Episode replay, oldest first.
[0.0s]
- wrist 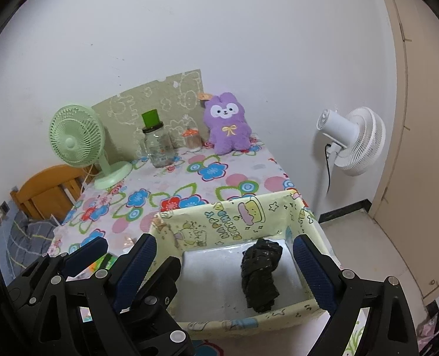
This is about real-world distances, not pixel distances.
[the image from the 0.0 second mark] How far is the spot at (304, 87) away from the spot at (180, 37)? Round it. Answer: ~20 inches
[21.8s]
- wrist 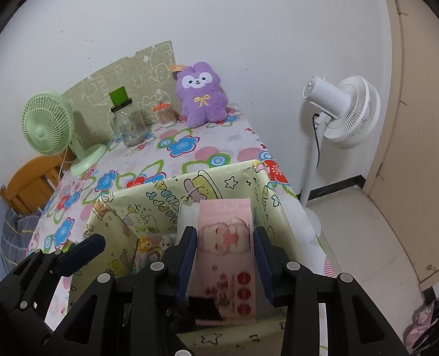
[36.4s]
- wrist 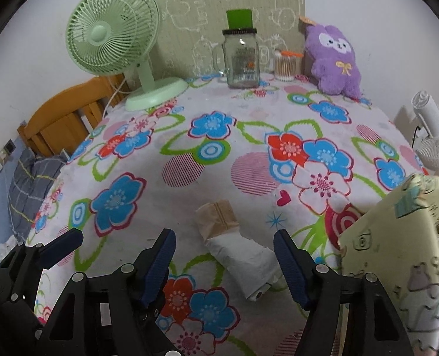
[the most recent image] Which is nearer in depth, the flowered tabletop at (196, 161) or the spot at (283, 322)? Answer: the spot at (283, 322)
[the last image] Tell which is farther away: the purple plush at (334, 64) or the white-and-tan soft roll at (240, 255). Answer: the purple plush
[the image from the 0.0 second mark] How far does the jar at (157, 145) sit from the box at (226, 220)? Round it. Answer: ~16 inches
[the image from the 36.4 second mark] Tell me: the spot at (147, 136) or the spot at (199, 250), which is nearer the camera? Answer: the spot at (199, 250)
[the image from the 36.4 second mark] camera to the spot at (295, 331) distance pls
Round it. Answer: ~3 inches
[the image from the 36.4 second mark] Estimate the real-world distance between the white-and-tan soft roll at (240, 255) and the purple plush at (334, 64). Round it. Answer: ~17 inches
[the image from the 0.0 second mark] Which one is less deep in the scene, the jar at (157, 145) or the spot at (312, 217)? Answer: the spot at (312, 217)
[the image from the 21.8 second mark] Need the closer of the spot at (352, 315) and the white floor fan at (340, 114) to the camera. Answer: the spot at (352, 315)
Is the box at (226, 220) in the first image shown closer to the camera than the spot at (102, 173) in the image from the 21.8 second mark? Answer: yep
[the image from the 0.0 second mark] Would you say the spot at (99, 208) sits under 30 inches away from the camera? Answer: yep
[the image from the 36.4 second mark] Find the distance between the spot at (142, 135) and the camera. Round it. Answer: ~11 inches
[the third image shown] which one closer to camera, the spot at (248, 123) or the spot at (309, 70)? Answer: the spot at (248, 123)
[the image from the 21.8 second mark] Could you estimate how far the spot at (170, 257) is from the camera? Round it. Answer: ~3 inches
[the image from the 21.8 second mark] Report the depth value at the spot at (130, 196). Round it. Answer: ~7 inches
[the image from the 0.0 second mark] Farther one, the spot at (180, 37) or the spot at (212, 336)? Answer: the spot at (180, 37)
